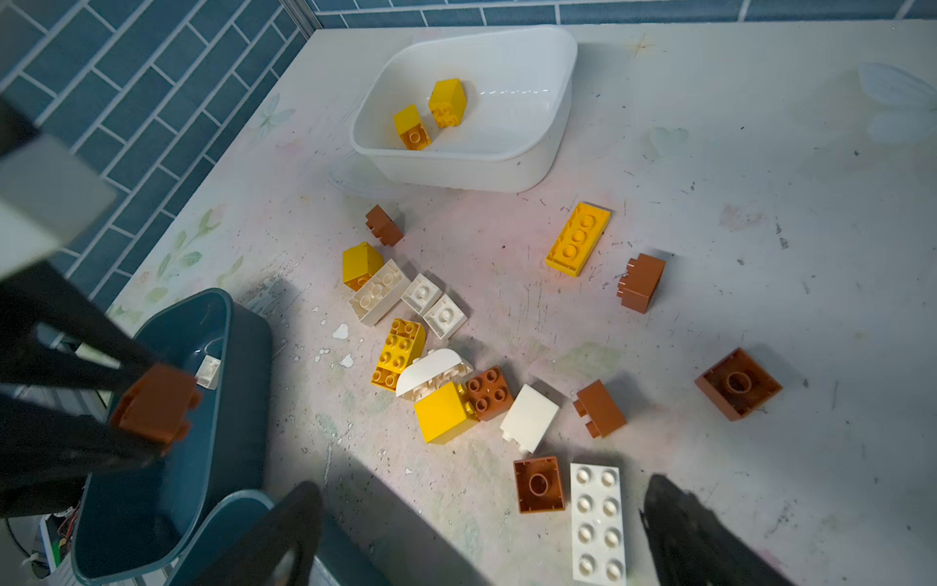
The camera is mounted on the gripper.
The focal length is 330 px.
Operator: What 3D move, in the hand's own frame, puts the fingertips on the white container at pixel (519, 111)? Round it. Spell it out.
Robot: six centimetres to the right, ten centimetres up and thirty-nine centimetres forward
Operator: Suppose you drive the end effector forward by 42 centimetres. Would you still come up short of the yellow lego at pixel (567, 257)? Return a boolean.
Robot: false
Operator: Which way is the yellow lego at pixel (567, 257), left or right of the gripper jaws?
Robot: right
